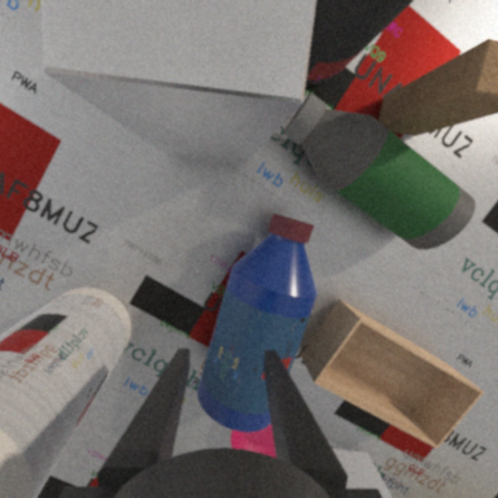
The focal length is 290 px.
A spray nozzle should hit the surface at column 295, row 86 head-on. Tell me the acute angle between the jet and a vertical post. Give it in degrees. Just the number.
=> 1
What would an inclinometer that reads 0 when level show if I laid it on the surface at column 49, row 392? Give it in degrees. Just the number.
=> 90
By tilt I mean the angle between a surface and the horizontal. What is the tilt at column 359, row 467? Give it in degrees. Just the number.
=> 90
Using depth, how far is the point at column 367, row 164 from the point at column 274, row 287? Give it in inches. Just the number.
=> 4
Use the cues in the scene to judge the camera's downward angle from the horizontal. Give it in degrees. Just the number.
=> 77
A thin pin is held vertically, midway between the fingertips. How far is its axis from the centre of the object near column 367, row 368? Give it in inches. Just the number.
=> 6
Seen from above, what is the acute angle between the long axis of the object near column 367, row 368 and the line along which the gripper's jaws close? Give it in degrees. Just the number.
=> 30
